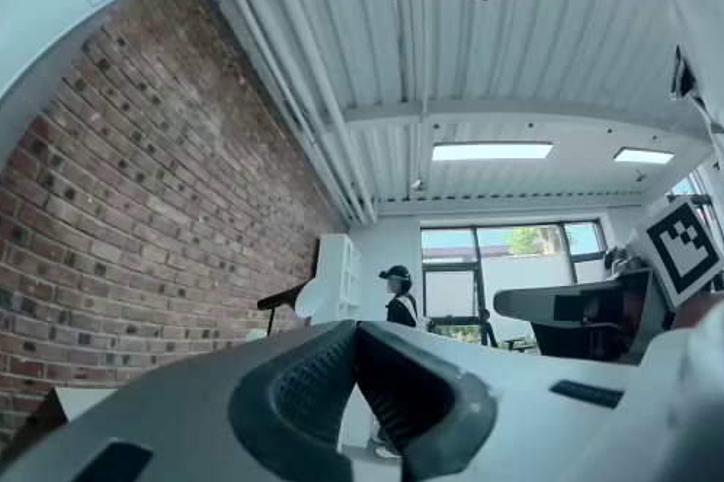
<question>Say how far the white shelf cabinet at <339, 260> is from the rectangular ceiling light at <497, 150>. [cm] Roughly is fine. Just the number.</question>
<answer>180</answer>
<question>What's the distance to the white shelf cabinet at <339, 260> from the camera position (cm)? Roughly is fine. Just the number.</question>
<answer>208</answer>
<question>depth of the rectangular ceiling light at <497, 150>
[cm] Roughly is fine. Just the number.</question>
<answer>174</answer>
